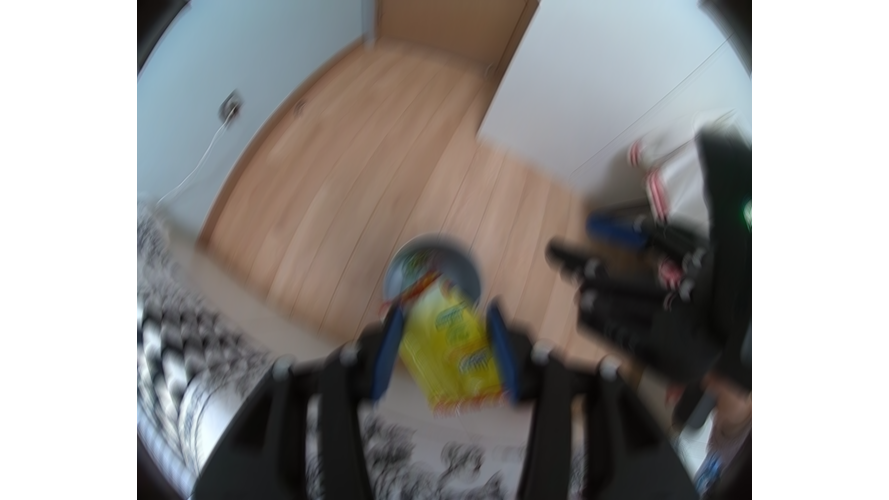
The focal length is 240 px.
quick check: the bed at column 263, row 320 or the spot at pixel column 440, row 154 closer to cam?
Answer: bed at column 263, row 320
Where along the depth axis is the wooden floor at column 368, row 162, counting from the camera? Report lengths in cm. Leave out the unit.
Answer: 80.9
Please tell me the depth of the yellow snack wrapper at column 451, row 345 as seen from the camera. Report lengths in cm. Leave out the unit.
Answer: 11.6
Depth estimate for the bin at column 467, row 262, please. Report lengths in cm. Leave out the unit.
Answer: 55.7
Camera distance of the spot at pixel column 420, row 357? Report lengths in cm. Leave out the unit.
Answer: 11.9
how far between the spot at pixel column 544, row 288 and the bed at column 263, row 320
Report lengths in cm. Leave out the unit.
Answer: 91.7
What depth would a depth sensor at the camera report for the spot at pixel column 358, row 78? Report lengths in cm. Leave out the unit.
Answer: 90.5
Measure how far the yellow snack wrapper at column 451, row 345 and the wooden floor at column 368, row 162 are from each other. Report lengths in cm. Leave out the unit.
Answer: 84.5
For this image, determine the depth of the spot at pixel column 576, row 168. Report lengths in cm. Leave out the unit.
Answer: 81.4
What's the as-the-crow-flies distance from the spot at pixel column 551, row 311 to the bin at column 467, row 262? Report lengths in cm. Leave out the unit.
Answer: 47.1
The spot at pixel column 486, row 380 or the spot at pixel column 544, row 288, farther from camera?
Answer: spot at pixel column 544, row 288
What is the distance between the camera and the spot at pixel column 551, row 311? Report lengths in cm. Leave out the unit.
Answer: 80.5
